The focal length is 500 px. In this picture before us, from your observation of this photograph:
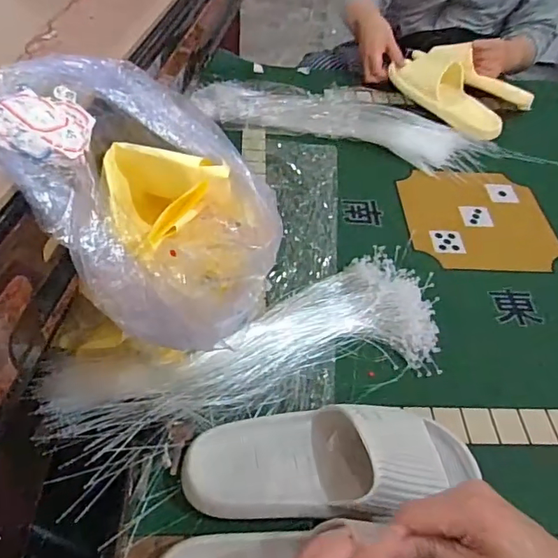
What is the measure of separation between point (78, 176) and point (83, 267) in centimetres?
6.4

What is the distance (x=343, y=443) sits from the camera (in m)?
0.466

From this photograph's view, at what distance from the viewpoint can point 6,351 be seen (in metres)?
0.328

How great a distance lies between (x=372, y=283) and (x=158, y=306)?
30.9 cm

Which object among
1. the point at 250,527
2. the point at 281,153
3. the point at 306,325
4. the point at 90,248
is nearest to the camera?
the point at 90,248

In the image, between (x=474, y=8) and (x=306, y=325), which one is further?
(x=474, y=8)

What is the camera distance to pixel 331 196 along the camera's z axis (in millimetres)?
726

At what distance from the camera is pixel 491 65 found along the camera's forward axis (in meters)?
0.925

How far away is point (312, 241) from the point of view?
0.664 metres

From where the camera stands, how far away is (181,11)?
58.3cm

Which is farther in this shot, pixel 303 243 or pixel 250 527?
pixel 303 243

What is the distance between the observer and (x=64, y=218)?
0.322 metres

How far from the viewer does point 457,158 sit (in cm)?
79.8

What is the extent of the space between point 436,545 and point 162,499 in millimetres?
243

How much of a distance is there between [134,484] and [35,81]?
1.128ft

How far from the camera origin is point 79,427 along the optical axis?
1.504 ft

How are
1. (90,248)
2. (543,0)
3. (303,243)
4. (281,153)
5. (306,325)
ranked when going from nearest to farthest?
(90,248) < (306,325) < (303,243) < (281,153) < (543,0)

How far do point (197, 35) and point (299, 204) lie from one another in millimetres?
257

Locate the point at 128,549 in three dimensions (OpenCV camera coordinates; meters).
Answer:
(-0.123, 0.222, 0.410)

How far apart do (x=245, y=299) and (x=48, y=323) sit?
6.33 inches

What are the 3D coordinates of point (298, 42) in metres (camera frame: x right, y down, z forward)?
(0.094, -1.146, 2.425)

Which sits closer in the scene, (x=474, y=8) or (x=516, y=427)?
(x=516, y=427)

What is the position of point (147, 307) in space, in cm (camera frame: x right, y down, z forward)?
(-9.5, 2.1, 35.9)
